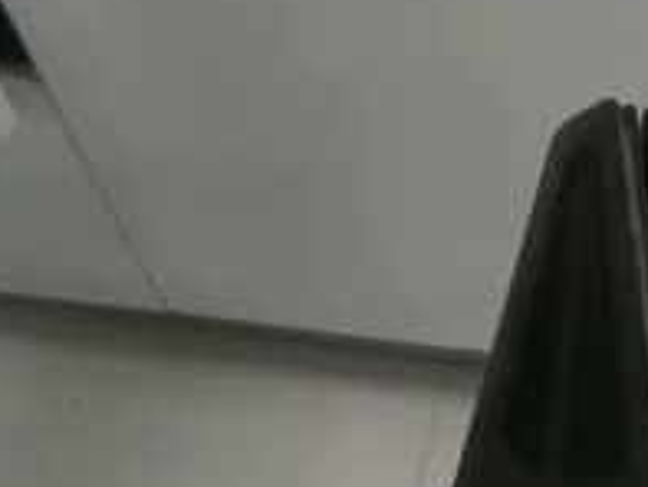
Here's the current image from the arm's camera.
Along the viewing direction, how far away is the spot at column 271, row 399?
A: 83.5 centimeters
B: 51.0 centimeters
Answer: A
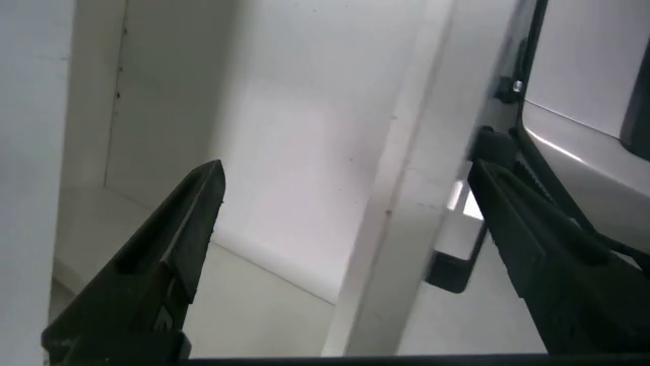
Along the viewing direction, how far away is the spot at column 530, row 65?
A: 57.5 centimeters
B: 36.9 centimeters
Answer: B
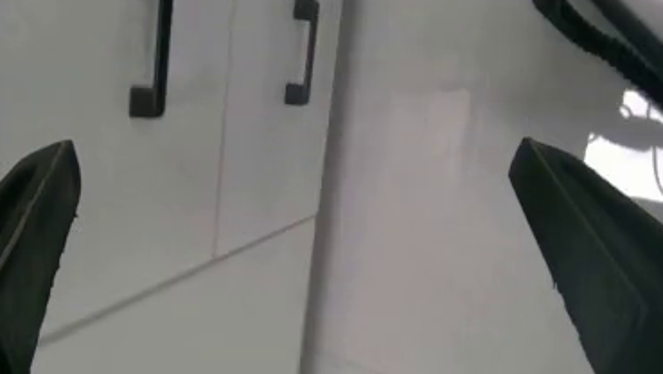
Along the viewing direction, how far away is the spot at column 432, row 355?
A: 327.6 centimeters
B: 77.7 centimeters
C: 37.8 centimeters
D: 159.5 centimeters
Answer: B
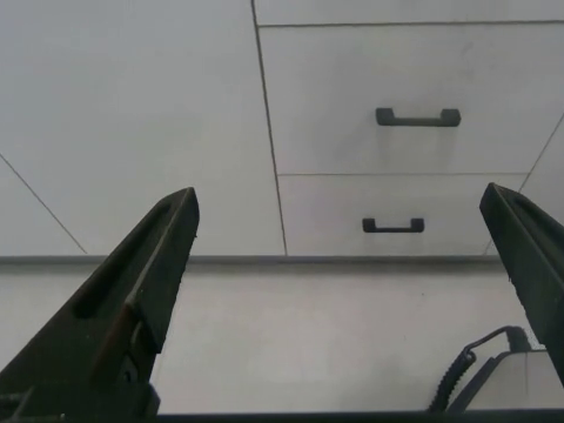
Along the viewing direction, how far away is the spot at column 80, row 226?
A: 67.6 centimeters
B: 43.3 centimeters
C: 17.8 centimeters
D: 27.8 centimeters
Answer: A
